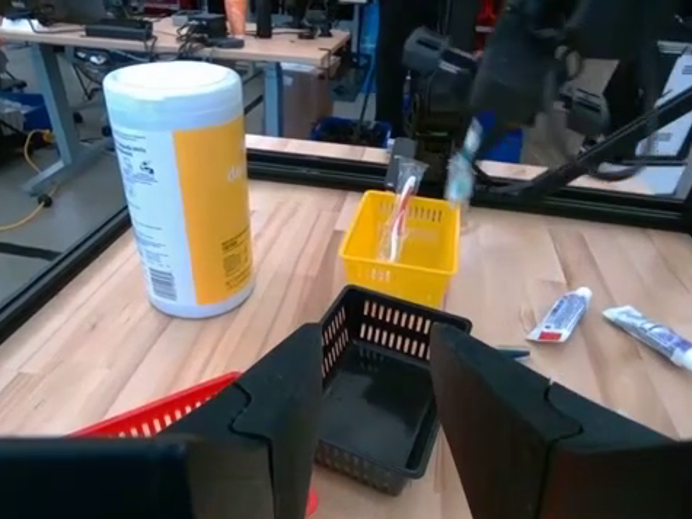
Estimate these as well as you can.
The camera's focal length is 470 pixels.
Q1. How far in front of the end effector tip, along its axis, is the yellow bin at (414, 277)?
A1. Around 325 mm to go.

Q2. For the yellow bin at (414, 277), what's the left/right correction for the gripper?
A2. It comes to 64 mm right.

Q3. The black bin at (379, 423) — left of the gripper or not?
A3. No

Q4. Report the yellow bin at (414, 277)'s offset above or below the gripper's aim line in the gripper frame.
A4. Shift 109 mm down.

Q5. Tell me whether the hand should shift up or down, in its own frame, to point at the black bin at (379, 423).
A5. It's down.

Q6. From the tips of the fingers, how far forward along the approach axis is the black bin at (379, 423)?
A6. I'd say 204 mm.

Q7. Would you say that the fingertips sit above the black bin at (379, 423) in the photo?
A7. Yes.

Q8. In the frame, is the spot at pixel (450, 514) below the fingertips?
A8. Yes.

